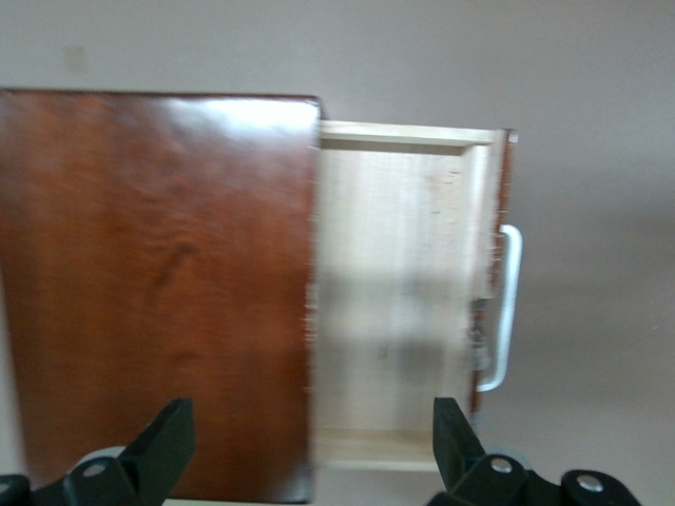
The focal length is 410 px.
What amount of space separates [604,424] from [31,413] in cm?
67.3

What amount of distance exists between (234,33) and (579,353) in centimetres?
59.9

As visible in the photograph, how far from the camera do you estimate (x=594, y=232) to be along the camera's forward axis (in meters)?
0.514

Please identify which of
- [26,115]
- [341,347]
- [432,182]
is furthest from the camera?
[341,347]

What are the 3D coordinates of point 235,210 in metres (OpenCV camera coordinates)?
(-0.080, -0.036, 0.311)

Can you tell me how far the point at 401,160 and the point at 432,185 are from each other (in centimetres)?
3.9

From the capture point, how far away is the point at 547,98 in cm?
48.6

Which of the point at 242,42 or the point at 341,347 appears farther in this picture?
the point at 242,42

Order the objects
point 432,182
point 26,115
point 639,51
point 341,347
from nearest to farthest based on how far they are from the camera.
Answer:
point 26,115
point 432,182
point 341,347
point 639,51

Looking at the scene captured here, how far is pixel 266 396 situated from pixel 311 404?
38 millimetres

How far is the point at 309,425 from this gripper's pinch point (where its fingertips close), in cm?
19.5

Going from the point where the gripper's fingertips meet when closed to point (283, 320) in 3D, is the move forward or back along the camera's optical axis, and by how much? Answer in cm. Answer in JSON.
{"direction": "forward", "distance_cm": 16.1}

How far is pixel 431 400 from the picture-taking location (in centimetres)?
43.6

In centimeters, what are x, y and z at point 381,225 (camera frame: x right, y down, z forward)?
(4.0, -3.2, 40.1)

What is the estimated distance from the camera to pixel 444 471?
0.437 ft

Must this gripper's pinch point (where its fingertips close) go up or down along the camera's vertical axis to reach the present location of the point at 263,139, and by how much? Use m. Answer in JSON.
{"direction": "up", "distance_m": 0.149}

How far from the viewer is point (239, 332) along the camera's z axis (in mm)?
328

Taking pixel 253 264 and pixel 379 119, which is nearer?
pixel 253 264

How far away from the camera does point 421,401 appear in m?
0.437

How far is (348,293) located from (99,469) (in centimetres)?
32.0

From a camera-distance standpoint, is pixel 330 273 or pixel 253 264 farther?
pixel 330 273

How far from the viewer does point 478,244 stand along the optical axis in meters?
0.359

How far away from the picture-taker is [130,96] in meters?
0.298

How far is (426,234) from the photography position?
0.403m

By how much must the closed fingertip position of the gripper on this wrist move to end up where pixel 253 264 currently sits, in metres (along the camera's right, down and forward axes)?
(-0.057, -0.057, 0.153)

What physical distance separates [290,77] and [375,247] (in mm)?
241

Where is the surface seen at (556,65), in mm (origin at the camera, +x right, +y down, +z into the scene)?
(255, -227, 478)
